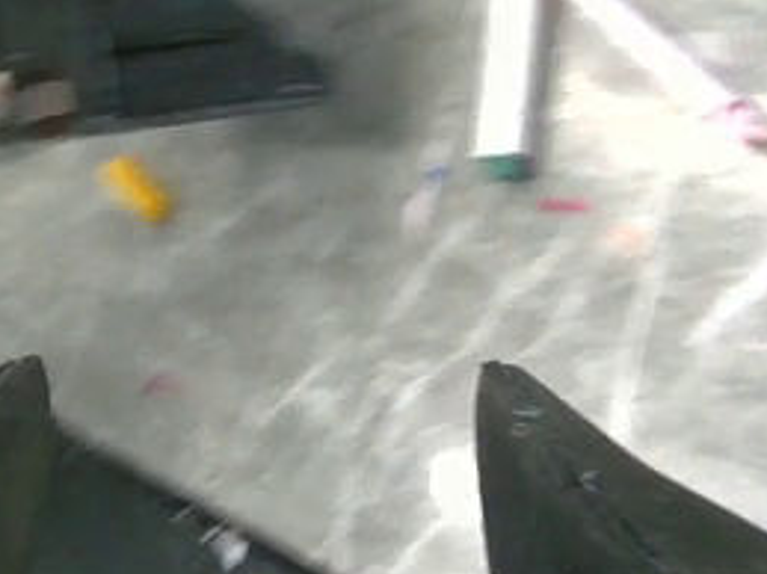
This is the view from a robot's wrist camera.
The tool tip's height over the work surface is 186 mm.
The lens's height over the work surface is 299 mm.
